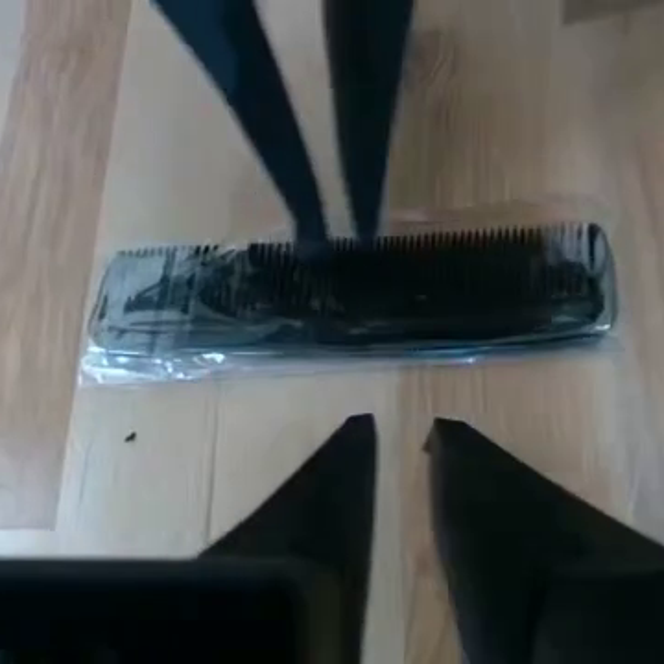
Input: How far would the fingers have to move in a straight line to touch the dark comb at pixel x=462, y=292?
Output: 1.5 inches.
